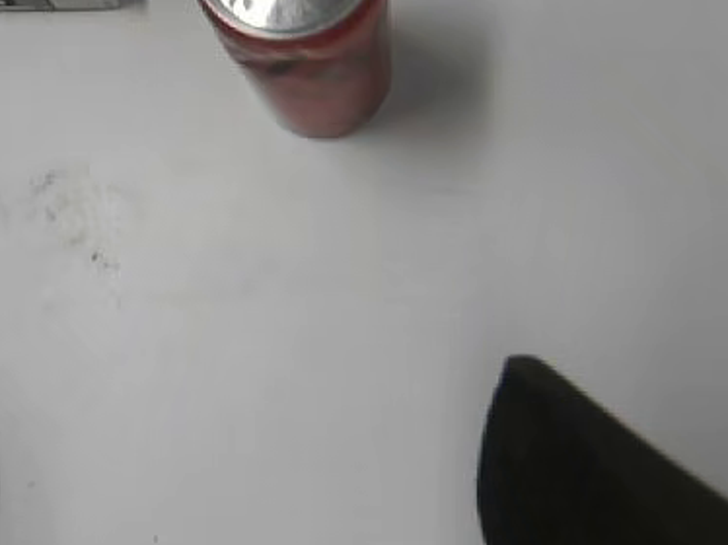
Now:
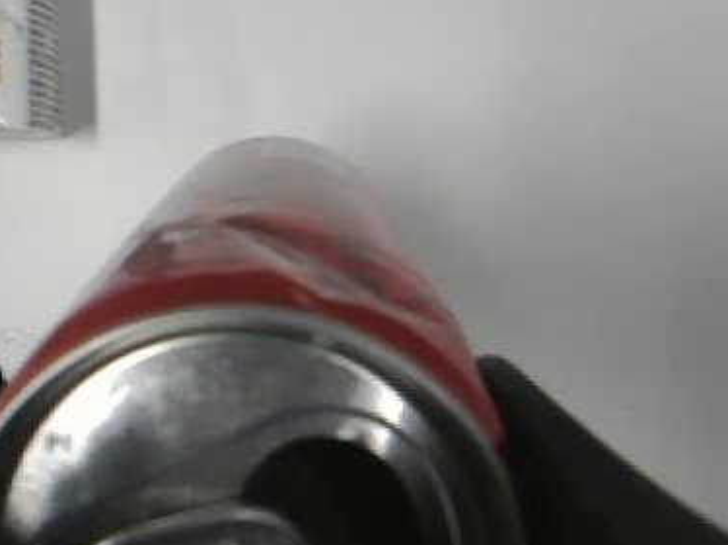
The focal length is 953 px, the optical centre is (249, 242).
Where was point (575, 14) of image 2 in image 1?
out of view
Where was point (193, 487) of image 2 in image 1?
moved
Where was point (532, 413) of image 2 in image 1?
on the gripper
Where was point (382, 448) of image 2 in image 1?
moved
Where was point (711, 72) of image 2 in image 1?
out of view
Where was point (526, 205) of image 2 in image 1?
[489, 55]
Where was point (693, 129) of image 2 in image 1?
out of view
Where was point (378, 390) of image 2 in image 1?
moved
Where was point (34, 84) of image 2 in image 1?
out of view
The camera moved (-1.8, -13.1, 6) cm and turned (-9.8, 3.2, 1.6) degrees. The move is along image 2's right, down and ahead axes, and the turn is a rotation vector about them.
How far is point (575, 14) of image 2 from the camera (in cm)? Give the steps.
Match in image 1: out of view, so can't triangulate
Depth ≈ 30.5 cm
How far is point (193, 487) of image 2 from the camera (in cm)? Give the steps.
Match in image 1: it moved, so can't triangulate
Depth ≈ 8.6 cm
